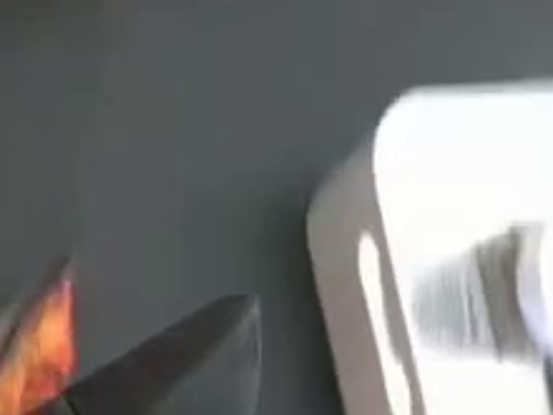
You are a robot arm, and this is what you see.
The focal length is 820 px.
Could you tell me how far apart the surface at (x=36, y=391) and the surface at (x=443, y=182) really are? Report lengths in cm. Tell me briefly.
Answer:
The real-world distance between the surface at (x=36, y=391) and the surface at (x=443, y=182) is approximately 13.4 centimetres.
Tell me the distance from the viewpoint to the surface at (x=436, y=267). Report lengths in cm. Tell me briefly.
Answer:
The estimated depth of the surface at (x=436, y=267) from the camera is 25.5 centimetres.
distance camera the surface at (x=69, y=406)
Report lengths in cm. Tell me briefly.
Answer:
The surface at (x=69, y=406) lies at roughly 7.7 centimetres from the camera.
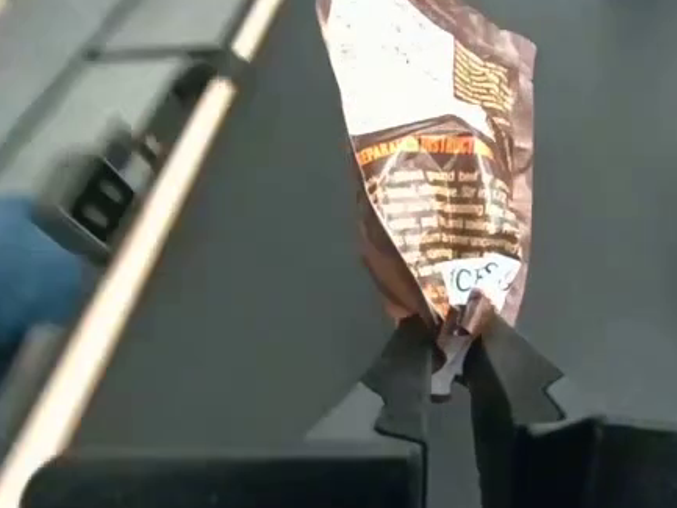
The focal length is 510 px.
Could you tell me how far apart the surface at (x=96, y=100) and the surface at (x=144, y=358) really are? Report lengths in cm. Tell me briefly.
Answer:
The real-world distance between the surface at (x=96, y=100) and the surface at (x=144, y=358) is approximately 209.0 centimetres.
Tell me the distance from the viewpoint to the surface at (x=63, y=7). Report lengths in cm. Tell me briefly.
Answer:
The estimated depth of the surface at (x=63, y=7) from the camera is 267.2 centimetres.
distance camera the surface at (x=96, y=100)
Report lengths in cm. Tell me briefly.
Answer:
The surface at (x=96, y=100) lies at roughly 206.3 centimetres from the camera.
